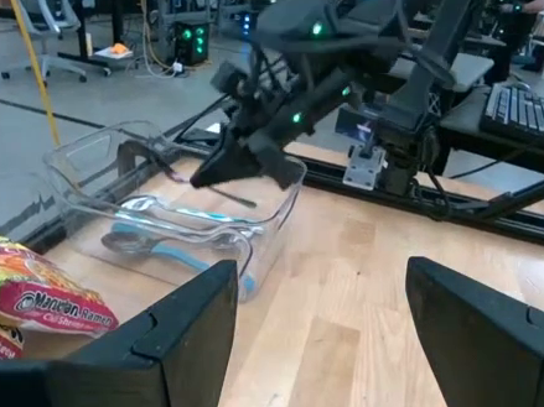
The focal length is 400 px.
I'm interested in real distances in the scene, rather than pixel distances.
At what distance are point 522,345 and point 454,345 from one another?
21 millimetres

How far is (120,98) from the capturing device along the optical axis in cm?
343.8

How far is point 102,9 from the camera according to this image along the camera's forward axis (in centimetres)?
421.0

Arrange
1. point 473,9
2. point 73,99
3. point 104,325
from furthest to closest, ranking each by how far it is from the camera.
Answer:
point 73,99 > point 473,9 > point 104,325

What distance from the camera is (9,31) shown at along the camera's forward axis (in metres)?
4.759

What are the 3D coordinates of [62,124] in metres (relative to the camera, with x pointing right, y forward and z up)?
(-1.477, 2.851, 0.560)

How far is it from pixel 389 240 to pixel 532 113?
23.21 inches

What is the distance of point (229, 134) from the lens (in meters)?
0.428

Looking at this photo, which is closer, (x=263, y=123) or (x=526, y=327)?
(x=526, y=327)

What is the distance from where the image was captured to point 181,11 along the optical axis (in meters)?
4.733

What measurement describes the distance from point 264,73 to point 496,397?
1.218 ft

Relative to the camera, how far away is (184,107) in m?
3.460

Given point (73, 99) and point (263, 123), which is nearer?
point (263, 123)

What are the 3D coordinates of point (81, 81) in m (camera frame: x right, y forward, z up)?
(-1.742, 3.682, 1.121)

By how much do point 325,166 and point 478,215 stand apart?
25.7cm

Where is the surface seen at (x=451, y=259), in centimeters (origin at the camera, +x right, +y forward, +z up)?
(24.2, 53.3, -7.5)

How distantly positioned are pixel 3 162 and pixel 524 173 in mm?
2543

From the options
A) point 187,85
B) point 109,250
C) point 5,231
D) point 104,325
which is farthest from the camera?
point 187,85

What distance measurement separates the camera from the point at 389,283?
47.4 centimetres

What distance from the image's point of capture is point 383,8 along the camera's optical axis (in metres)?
0.432

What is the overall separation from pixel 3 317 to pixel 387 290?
368 millimetres

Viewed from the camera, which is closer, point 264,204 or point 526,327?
point 526,327

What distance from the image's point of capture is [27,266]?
0.940ft
